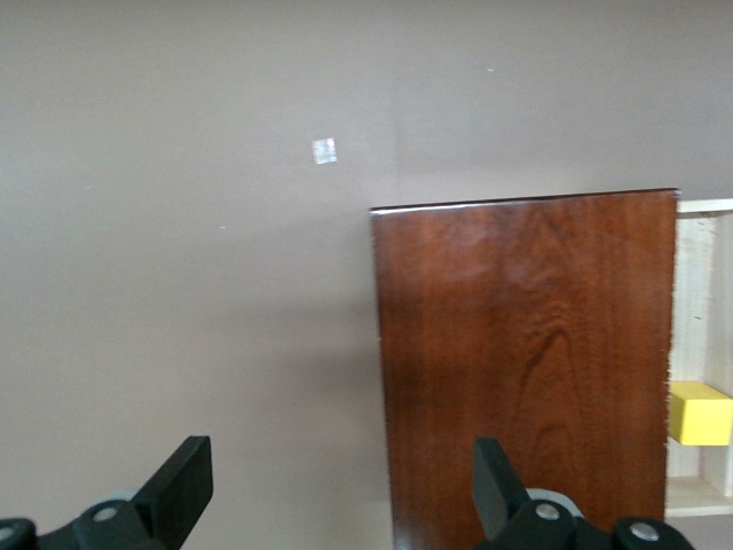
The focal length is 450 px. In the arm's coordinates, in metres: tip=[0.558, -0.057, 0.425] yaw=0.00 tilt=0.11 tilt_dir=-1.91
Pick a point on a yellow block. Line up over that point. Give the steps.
Yellow block: pixel (701, 413)
Where the gripper would land: (373, 266)
Offset right in the image ≈ 0.327 m
Offset up in the image ≈ -0.127 m
Image right, in the arm's axes = (cos(yaw), sin(yaw)) = (cos(0.00), sin(0.00)) = (1.000, 0.000)
Image up, in the arm's axes = (-sin(yaw), cos(yaw)) = (0.000, 1.000)
Move = offset right × image right + offset up × image up = 0.327 × (1.000, 0.000) + (-0.127) × (0.000, 1.000) = (0.327, -0.127) m
New position = tip + move = (0.558, -0.057) + (0.327, -0.127) = (0.885, -0.184) m
Length of the move = √(0.327² + (-0.127)²) = 0.351 m
Lined up to begin with (within 0.02 m)? 0.351 ≥ 0.02, so no
